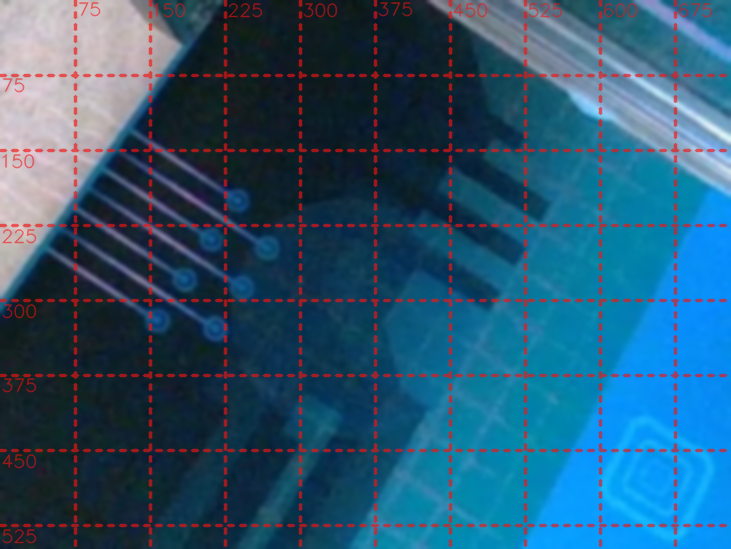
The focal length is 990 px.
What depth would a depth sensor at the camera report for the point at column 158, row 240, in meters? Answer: 0.728
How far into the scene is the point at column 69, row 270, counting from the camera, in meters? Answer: 0.708
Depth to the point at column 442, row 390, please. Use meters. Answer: 0.759
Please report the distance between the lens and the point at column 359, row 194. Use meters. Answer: 0.775
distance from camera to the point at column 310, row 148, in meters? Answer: 0.772
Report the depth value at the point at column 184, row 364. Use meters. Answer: 0.716
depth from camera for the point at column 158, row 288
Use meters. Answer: 0.722
